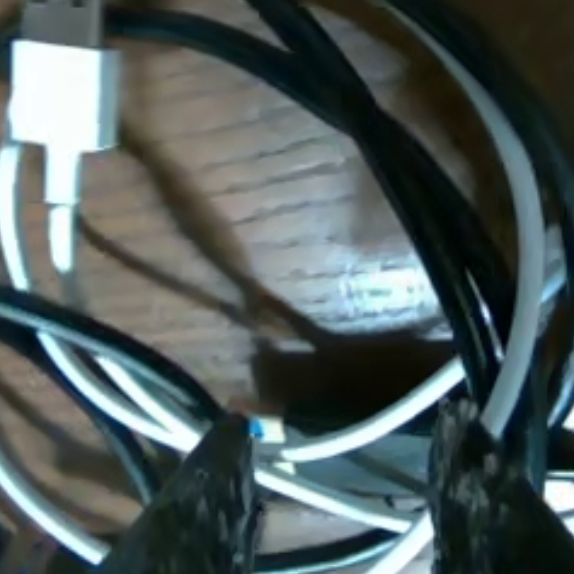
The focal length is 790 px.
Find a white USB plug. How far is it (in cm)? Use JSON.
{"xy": [64, 76], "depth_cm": 10.8}
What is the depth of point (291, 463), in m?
0.125
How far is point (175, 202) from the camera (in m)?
0.127
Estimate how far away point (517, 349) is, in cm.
10.1
